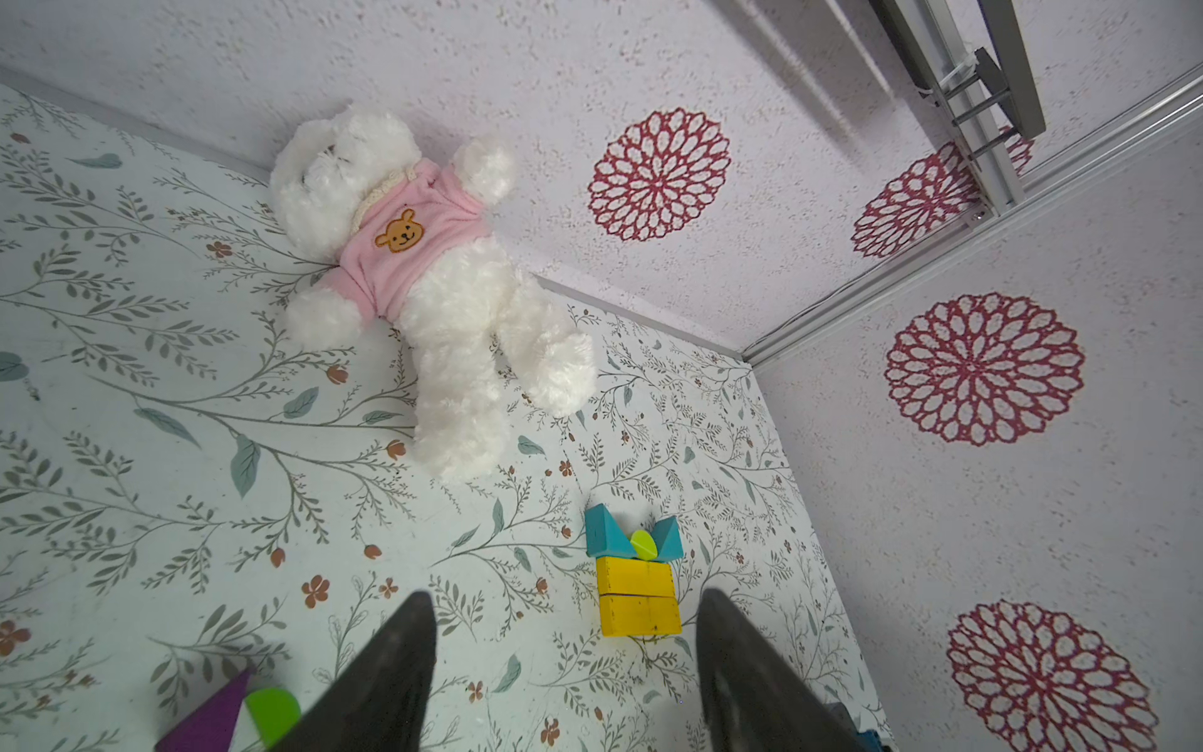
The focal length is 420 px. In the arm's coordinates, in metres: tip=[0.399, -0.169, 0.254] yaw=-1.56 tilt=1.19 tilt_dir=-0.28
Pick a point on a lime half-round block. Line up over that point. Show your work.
Lime half-round block: pixel (641, 539)
Where the gripper would land: (337, 668)
Offset right in the image ≈ 0.243 m
Offset up in the image ≈ 0.106 m
Image right, in the arm's axes = (cos(yaw), sin(yaw)) = (cos(-1.56), sin(-1.56)) = (0.011, -1.000)
Image up, in the arm's axes = (-sin(yaw), cos(yaw)) = (1.000, 0.011)
Move = offset right × image right + offset up × image up = 0.243 × (0.011, -1.000) + 0.106 × (1.000, 0.011) = (0.109, -0.242) m
Goal = tip + move = (0.399, -0.169) + (0.109, -0.242) = (0.508, -0.411) m
Distance to move = √(0.109² + (-0.242)²) = 0.265 m
Already lined up (within 0.02 m)? 0.265 ≥ 0.02, so no
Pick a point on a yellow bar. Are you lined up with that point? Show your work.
Yellow bar: pixel (624, 575)
Where the gripper would land: (337, 668)
Offset right in the image ≈ 0.224 m
Offset up in the image ≈ 0.074 m
Image right, in the arm's axes = (cos(yaw), sin(yaw)) = (cos(-1.56), sin(-1.56)) = (0.011, -1.000)
Image up, in the arm's axes = (-sin(yaw), cos(yaw)) = (1.000, 0.011)
Move = offset right × image right + offset up × image up = 0.224 × (0.011, -1.000) + 0.074 × (1.000, 0.011) = (0.076, -0.223) m
Goal = tip + move = (0.399, -0.169) + (0.076, -0.223) = (0.475, -0.392) m
Distance to move = √(0.076² + (-0.223)²) = 0.236 m
Lined up (within 0.02 m)? 0.236 ≥ 0.02, so no
